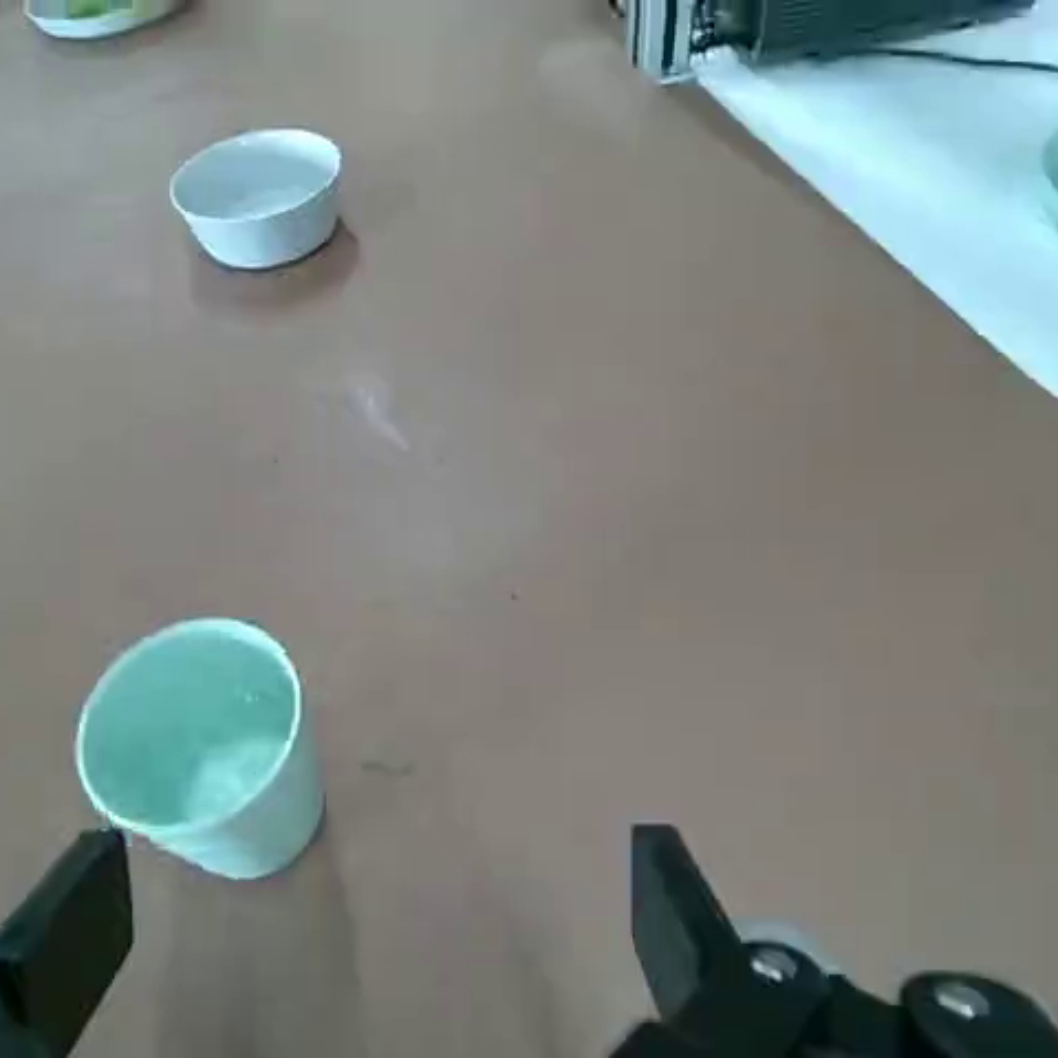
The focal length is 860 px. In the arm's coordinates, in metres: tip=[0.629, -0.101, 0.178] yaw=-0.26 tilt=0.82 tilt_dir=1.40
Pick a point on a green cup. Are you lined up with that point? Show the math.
Green cup: at (195, 750)
Going straight down, the gripper lands at: (466, 1021)
Error right in the picture: about -0.104 m
Error up in the picture: about 0.096 m
Picture right, in the arm's axes = (cos(yaw), sin(yaw)) = (cos(-0.26), sin(-0.26)) = (0.966, -0.257)
Picture up, in the arm's axes = (-sin(yaw), cos(yaw)) = (0.257, 0.966)
Move = error right * picture right + error up * picture up = -0.104 * (0.966, -0.257) + 0.096 * (0.257, 0.966) = (-0.076, 0.119) m
Target = tip + move = (0.629, -0.101) + (-0.076, 0.119) = (0.553, 0.018) m
Length of the move = sqrt((-0.076)^2 + 0.119^2) = 0.141 m
Lined up (within 0.02 m)? 0.141 >= 0.02, so no
